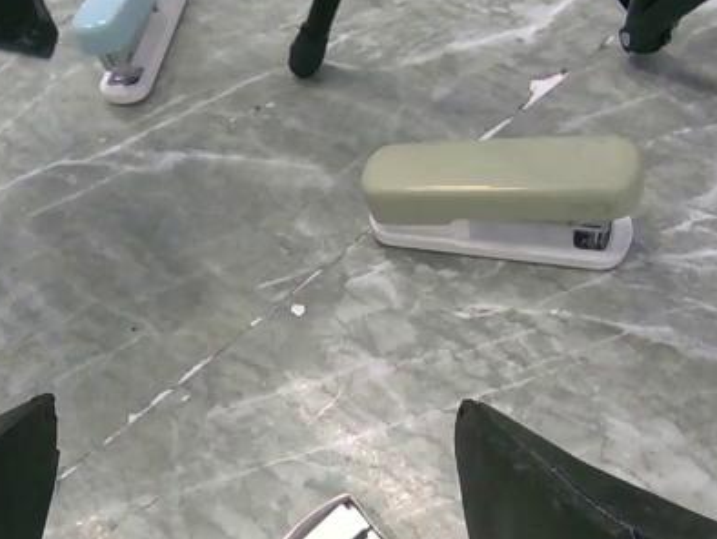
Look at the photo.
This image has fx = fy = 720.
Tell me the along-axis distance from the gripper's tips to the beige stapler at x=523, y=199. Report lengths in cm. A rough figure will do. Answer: 12 centimetres
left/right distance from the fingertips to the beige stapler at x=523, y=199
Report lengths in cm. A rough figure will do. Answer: 9 centimetres to the right
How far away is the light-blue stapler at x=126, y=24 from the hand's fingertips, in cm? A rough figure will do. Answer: 30 centimetres
